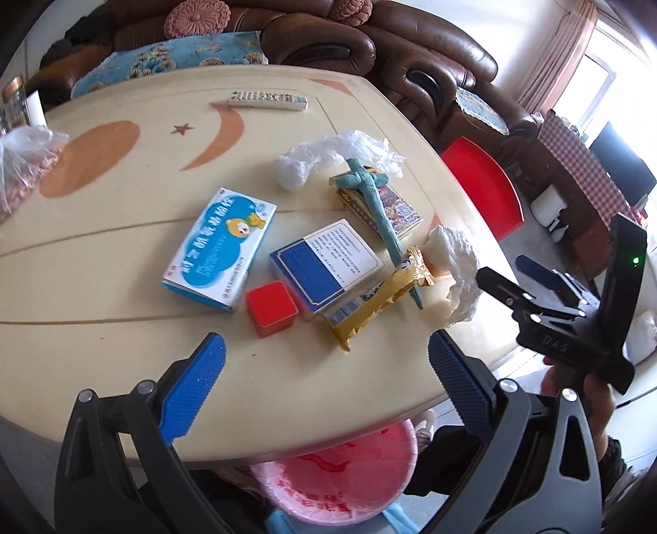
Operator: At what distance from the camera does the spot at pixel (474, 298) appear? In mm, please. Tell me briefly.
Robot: About 216 mm from the camera.
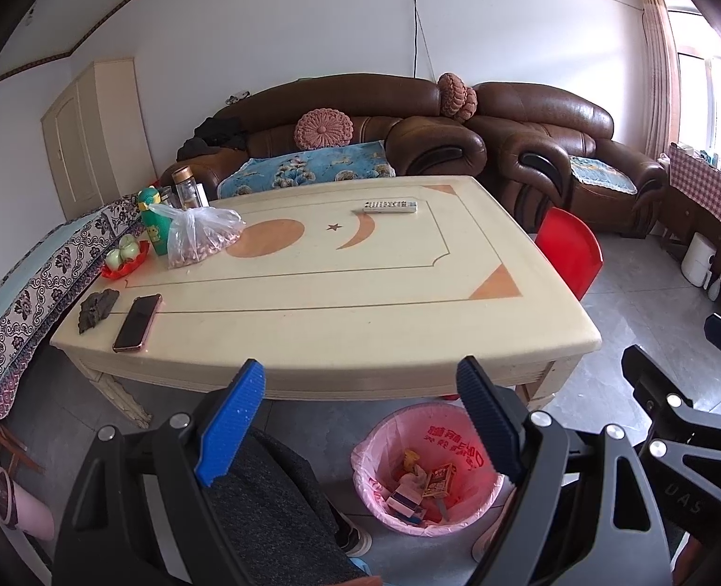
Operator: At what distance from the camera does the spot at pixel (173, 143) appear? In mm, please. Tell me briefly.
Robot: About 1993 mm from the camera.
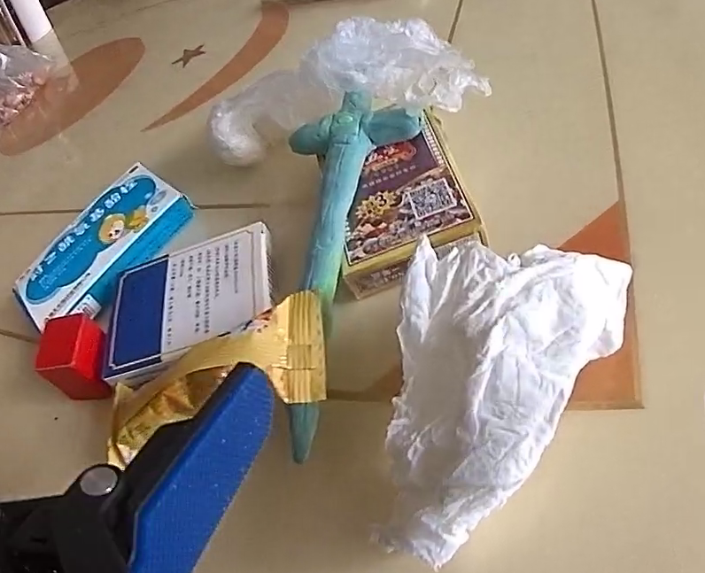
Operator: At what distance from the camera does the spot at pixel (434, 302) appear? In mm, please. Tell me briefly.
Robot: About 163 mm from the camera.
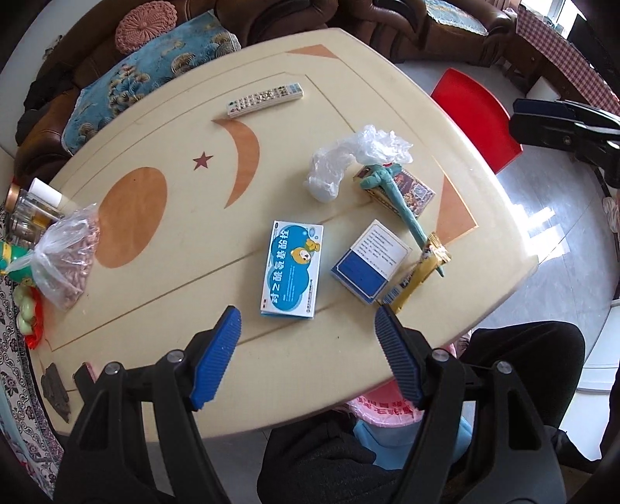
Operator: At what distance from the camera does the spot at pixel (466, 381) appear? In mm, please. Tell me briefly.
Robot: About 61 mm from the camera.
